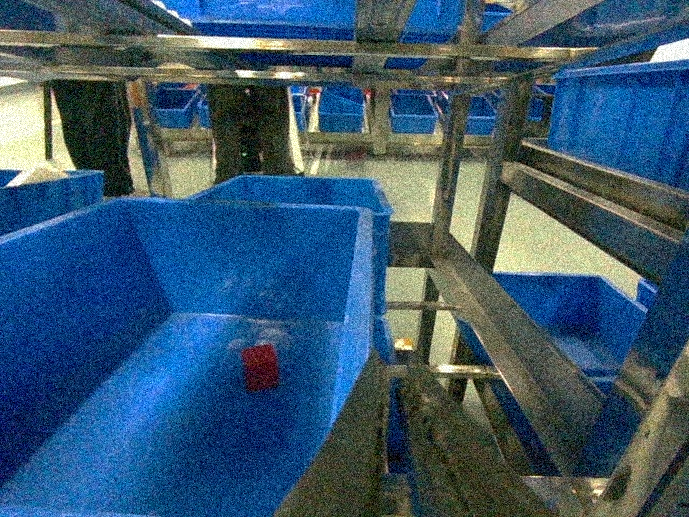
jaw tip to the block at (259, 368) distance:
396 mm
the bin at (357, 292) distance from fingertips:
209 mm
